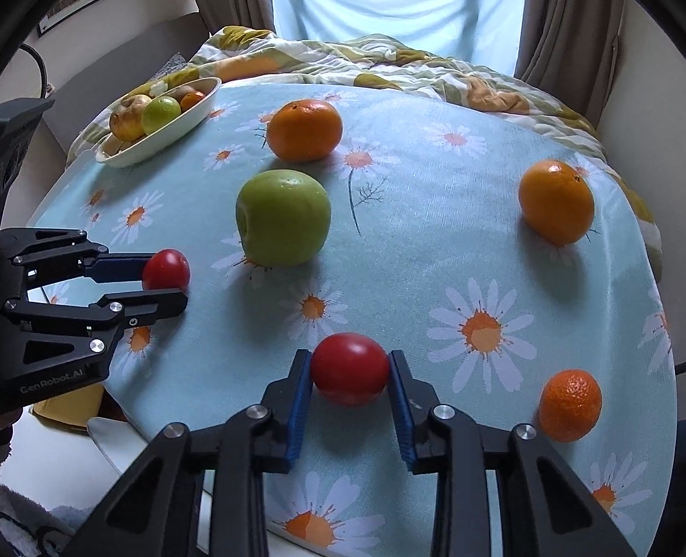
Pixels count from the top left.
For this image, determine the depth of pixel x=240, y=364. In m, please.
Roughly 0.131 meters.
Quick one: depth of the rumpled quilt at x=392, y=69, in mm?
Roughly 786 millimeters.
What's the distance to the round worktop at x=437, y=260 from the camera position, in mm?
Roughly 154 millimeters.
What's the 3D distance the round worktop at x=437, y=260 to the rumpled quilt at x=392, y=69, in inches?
Roughly 38.6 inches.
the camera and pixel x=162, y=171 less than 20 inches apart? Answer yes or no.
Yes.
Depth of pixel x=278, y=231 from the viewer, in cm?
Roughly 12.6 centimeters.
